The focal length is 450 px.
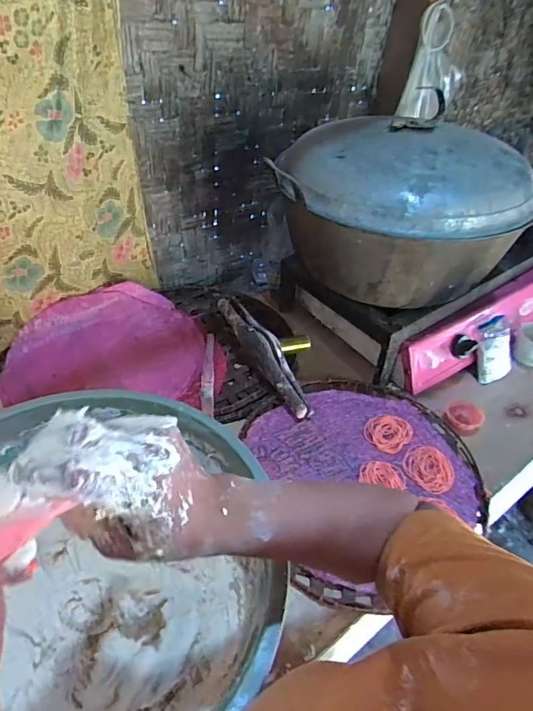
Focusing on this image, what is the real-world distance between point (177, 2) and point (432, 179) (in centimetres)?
56.3

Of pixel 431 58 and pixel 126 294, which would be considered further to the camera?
pixel 431 58

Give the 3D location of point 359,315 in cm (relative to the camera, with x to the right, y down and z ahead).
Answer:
(16.7, -7.2, 81.0)

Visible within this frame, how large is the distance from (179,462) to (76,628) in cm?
31.4

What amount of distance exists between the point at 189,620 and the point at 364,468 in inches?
13.35

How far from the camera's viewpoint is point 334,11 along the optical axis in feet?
3.353

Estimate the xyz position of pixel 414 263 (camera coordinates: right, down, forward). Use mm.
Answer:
(230, -143, 699)

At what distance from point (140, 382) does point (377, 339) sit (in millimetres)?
426

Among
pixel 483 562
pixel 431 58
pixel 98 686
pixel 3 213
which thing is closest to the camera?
pixel 483 562

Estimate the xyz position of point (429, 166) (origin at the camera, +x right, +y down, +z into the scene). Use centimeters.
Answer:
(25.6, -29.8, 71.2)

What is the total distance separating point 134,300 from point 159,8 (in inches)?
20.81

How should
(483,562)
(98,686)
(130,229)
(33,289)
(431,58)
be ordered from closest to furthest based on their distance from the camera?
1. (483,562)
2. (98,686)
3. (33,289)
4. (130,229)
5. (431,58)

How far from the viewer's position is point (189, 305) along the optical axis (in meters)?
1.027

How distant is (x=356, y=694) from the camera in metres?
0.282

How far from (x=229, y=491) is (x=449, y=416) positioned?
58.8 cm

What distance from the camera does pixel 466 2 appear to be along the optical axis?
127.7 cm

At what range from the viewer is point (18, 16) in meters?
0.600

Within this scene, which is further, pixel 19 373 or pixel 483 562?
pixel 19 373

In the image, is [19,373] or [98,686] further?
[19,373]

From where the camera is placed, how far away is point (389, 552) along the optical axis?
357 mm

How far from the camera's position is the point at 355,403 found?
801 mm

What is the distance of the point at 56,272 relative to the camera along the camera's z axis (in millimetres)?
835

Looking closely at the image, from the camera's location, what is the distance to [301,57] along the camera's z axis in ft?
3.398
